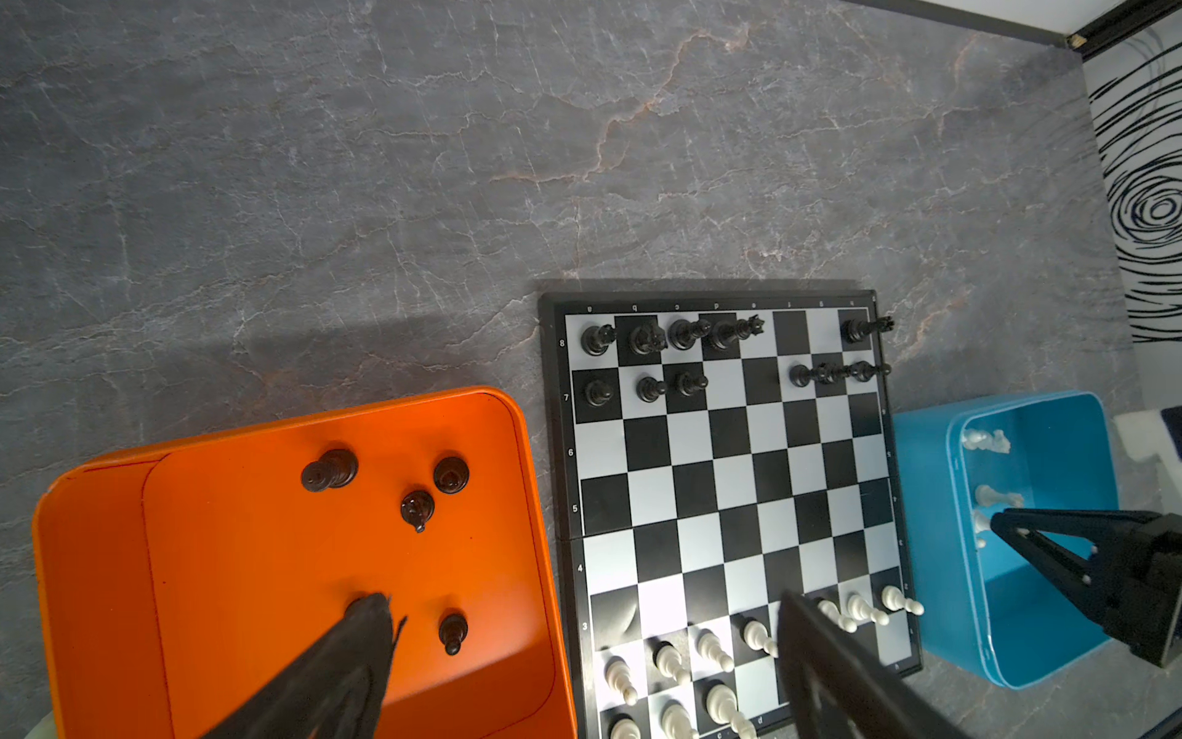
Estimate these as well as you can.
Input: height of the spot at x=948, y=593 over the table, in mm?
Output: Its height is 35 mm.
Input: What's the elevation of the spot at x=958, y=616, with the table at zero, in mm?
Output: Its height is 38 mm.
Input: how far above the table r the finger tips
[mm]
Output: The drop is 169 mm.
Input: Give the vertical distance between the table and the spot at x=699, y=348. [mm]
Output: It's 15 mm up.
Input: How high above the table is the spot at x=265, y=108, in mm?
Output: It's 0 mm up.
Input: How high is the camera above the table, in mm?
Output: It's 263 mm up.
